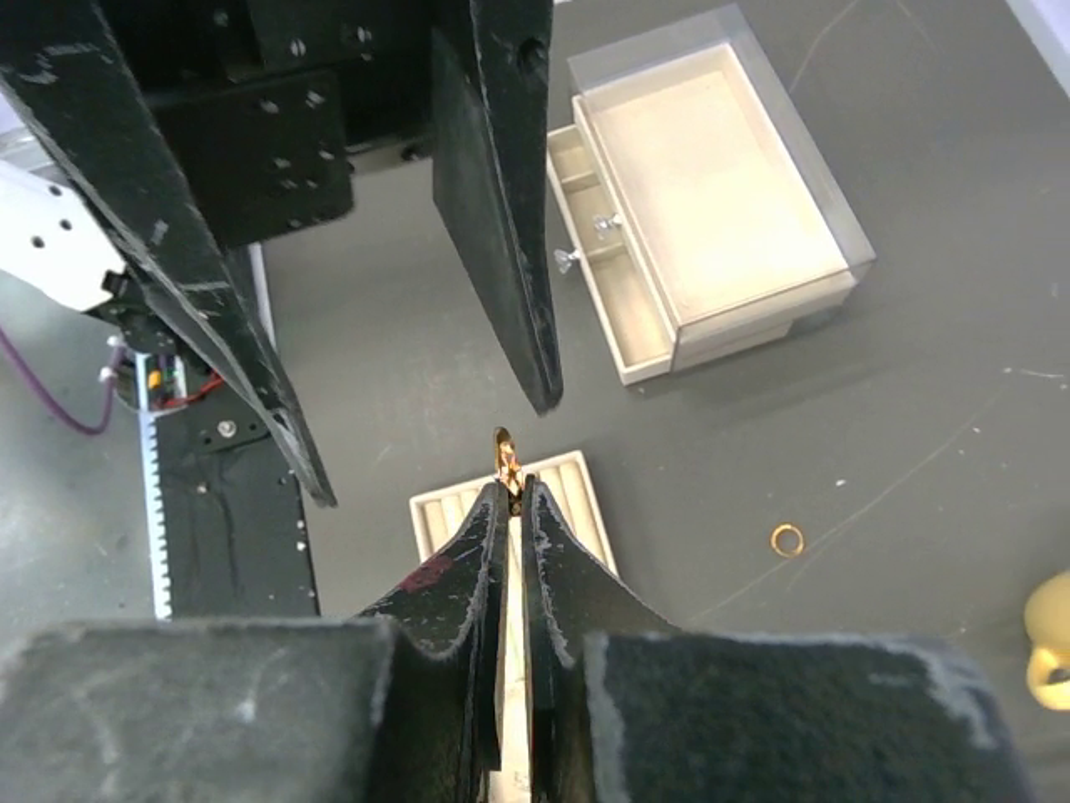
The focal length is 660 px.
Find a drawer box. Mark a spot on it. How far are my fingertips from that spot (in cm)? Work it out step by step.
Where the fingertips would meet: pixel (518, 496), depth ≈ 14.9 cm
Drawer box: pixel (711, 225), depth ≈ 49.9 cm
Ahead = object depth − fingertip depth = 49.9 − 14.9 = 35.0 cm
Right of the fingertips ≈ 13.8 cm
Down from the fingertips ≈ -15.9 cm
Distance = √(ahead² + right² + down²) = √(35.0² + 13.8² + (-15.9)²) = 40.8 cm
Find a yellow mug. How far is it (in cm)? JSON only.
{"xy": [1049, 603], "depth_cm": 40.9}
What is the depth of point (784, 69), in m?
0.585
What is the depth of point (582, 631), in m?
0.071
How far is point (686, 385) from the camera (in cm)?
51.3
